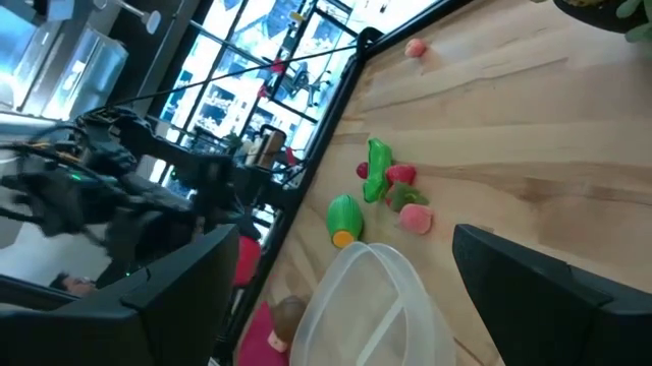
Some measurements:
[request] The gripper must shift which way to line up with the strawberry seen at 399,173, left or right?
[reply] Pretty sure it's right.
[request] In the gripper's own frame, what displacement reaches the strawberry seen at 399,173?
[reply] It's 7.3 cm right, 6.9 cm down and 25.9 cm forward.
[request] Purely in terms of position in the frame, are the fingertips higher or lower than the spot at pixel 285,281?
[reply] In the frame, the fingertips appear higher than the spot at pixel 285,281.
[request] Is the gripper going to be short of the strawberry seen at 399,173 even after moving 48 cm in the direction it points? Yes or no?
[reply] no
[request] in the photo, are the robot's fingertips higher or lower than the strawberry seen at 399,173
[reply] The robot's fingertips are lower in the photo.
